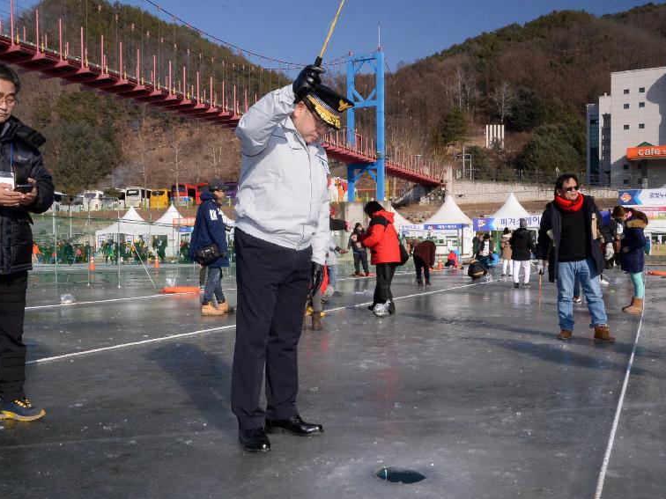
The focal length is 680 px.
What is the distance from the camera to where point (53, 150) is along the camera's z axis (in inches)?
3099

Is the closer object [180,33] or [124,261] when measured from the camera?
[124,261]

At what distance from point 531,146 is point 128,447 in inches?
3234

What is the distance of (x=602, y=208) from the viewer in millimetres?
55647

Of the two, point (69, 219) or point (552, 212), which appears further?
point (69, 219)

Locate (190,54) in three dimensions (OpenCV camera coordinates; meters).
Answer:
(-9.77, -13.43, 46.52)

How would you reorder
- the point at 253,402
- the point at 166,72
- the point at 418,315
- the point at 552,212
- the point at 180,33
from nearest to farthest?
the point at 253,402 → the point at 552,212 → the point at 418,315 → the point at 166,72 → the point at 180,33

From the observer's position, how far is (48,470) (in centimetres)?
268

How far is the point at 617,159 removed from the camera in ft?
230

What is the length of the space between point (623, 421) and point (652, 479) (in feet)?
2.86

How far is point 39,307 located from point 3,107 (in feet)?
23.7

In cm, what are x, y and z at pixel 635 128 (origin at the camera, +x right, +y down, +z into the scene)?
(3093, -1243, 7041)

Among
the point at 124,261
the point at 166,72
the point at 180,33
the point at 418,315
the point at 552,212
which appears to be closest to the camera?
the point at 552,212

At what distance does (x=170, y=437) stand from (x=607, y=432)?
6.71 ft

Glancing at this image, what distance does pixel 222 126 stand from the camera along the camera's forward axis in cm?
3378

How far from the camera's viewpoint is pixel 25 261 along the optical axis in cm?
336

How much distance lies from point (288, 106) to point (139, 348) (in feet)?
12.2

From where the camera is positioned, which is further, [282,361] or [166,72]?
[166,72]

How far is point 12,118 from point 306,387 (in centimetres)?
228

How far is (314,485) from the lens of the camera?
99.8 inches

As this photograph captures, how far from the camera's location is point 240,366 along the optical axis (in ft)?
10.2

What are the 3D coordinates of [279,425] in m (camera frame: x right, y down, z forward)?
(-0.26, 0.84, 3.26)

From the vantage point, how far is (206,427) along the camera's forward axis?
3.32 meters
